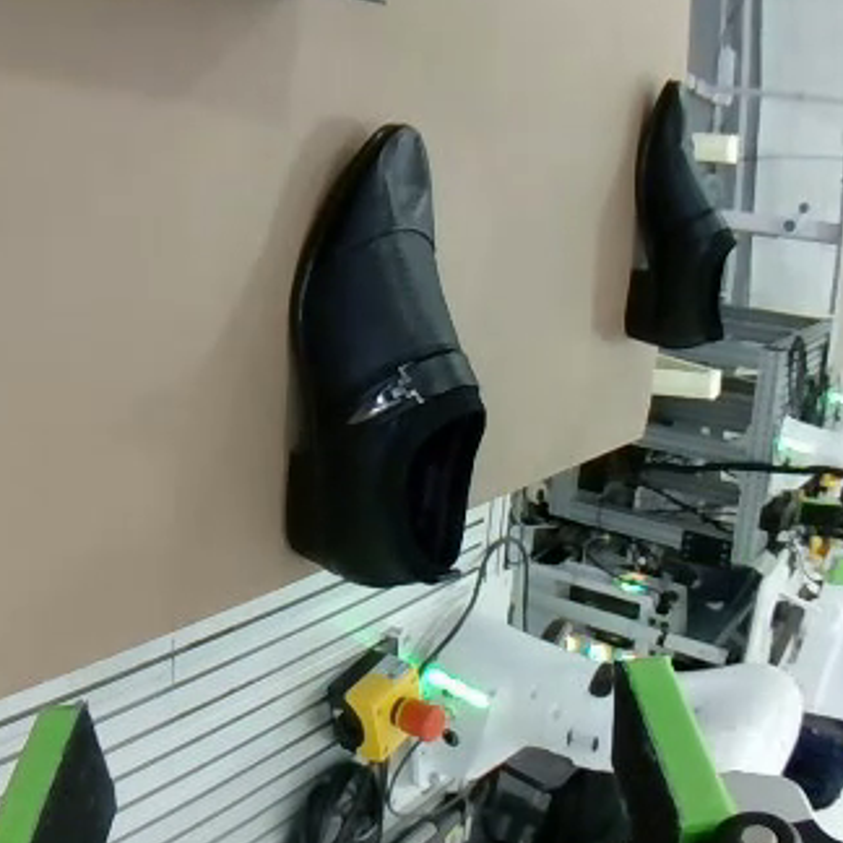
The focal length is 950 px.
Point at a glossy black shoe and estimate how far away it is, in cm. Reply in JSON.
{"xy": [383, 378], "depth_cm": 51.1}
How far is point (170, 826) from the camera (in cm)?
75.9
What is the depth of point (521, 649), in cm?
99.8
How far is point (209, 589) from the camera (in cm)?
53.6
